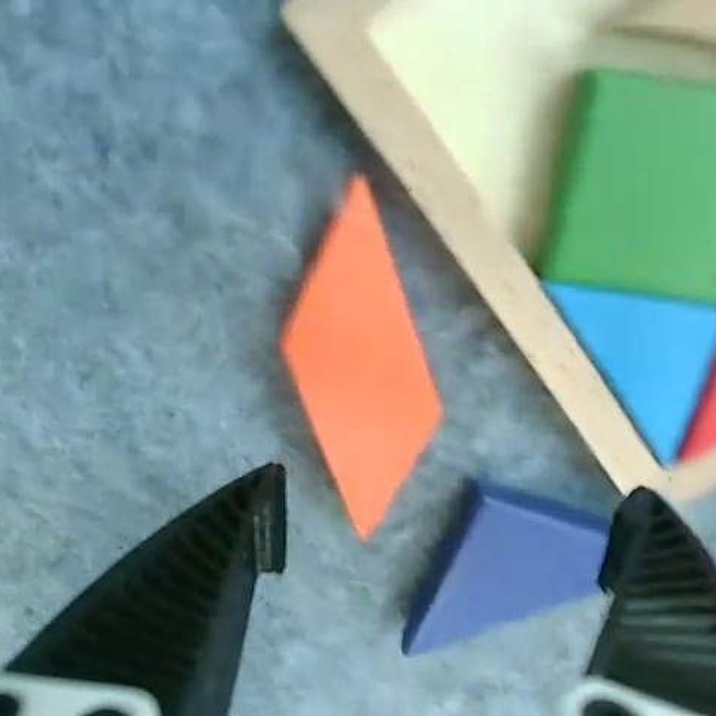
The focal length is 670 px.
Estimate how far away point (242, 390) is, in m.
0.140
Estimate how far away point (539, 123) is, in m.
0.117
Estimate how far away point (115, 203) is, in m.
0.126
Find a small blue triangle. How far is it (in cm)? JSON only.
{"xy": [652, 346], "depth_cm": 12.6}
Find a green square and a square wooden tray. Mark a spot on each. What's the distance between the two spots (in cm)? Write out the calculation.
Green square: pixel (669, 178), depth: about 11.4 cm
Square wooden tray: pixel (331, 29), depth: about 10.7 cm
Difference across the image: about 6.1 cm
Depth difference = 11.4 - 10.7 = 0.7 cm
Distance = sqrt(difference across the image^2 + depth difference^2) = sqrt(6.1^2 + 0.7^2) = 6.1 cm
